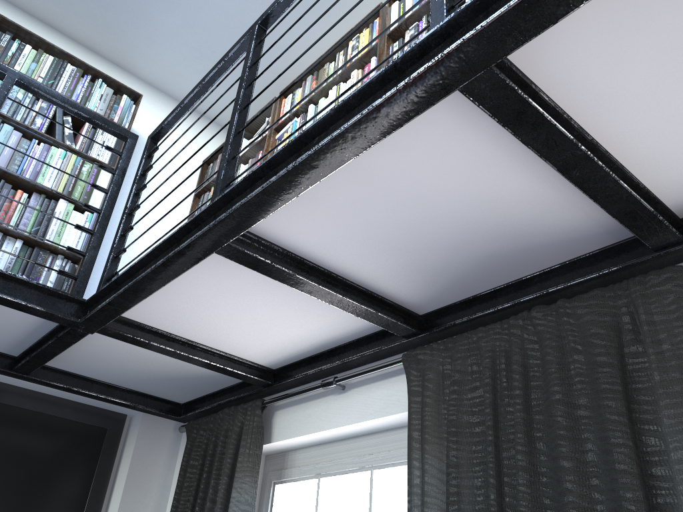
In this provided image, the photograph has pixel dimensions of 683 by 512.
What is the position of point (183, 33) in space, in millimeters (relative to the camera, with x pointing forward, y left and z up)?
(3643, 972, 1225)

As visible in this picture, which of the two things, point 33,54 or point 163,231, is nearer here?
point 33,54

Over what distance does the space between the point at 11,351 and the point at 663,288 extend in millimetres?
2682

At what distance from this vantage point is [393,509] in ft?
6.93

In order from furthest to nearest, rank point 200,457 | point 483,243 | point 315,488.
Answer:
point 200,457 > point 315,488 > point 483,243

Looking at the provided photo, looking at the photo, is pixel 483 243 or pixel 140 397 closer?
pixel 483 243

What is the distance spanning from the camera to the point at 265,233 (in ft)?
5.62

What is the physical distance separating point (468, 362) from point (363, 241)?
0.51 m

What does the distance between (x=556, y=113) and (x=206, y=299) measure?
1371 mm

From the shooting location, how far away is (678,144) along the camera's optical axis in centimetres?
128

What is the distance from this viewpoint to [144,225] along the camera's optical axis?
141 inches

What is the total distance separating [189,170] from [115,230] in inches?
28.5

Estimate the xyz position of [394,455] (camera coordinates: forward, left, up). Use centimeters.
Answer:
(218, -20, -82)

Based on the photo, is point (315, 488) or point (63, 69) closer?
point (315, 488)

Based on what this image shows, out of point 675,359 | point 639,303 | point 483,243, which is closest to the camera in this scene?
point 675,359

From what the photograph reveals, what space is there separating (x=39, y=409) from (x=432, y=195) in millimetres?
2457

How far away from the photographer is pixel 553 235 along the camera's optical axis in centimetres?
161

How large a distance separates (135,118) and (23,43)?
0.79 metres

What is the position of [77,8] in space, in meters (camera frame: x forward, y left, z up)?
(3.54, 1.58, 1.34)

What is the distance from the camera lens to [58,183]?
119 inches

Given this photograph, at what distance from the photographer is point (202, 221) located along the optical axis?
168 cm

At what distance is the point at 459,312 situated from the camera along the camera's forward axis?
1.99 m

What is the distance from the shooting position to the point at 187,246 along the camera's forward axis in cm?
165
